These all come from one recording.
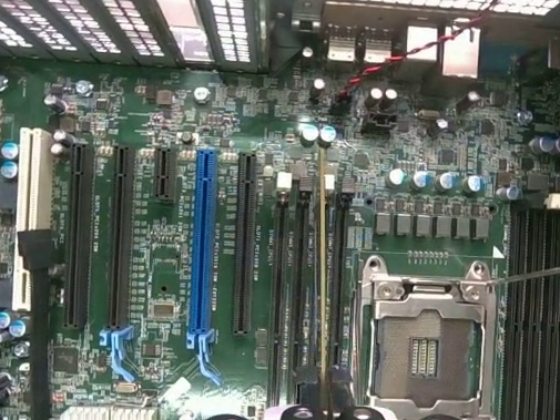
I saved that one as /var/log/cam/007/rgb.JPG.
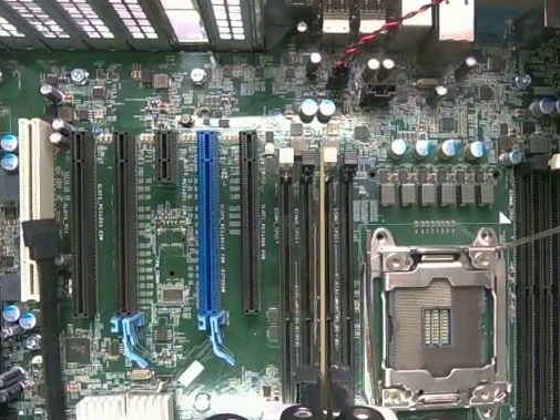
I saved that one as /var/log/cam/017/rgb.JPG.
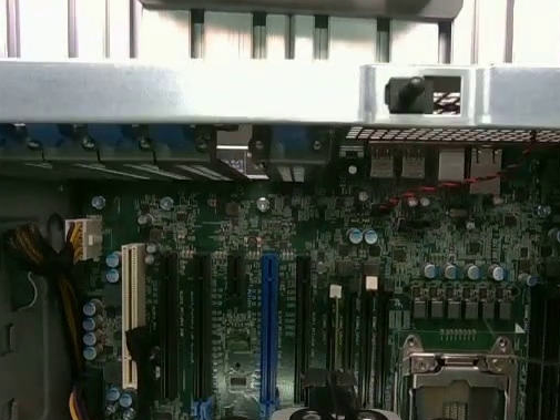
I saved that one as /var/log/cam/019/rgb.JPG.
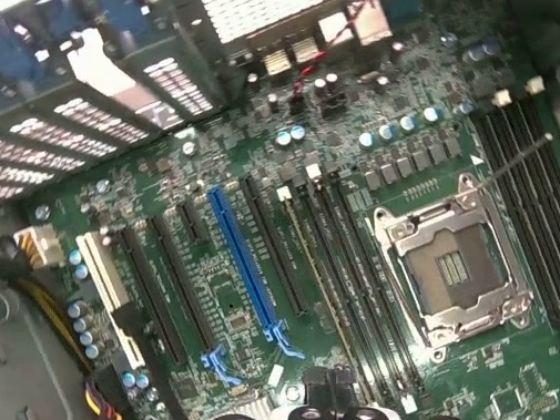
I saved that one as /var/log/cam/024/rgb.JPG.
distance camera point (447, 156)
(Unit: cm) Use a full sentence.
In this image, the depth of point (447, 156) is roughly 26.5 cm.

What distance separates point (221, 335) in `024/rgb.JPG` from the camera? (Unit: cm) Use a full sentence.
Point (221, 335) in `024/rgb.JPG` has a depth from the camera of 27.3 cm.

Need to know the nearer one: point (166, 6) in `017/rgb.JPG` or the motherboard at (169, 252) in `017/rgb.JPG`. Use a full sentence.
Comparing how far point (166, 6) in `017/rgb.JPG` and the motherboard at (169, 252) in `017/rgb.JPG` are from the camera, the nearer is point (166, 6) in `017/rgb.JPG`.

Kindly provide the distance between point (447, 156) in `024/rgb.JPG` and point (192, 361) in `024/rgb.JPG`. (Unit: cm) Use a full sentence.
The distance from point (447, 156) in `024/rgb.JPG` to point (192, 361) in `024/rgb.JPG` is 20.4 cm.

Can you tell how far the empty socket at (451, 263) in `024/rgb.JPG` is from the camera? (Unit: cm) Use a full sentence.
By my estimate, the empty socket at (451, 263) in `024/rgb.JPG` is 26.3 cm from the camera.

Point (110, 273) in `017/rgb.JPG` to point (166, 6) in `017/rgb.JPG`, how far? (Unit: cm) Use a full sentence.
The real-world distance between point (110, 273) in `017/rgb.JPG` and point (166, 6) in `017/rgb.JPG` is approximately 12.8 cm.

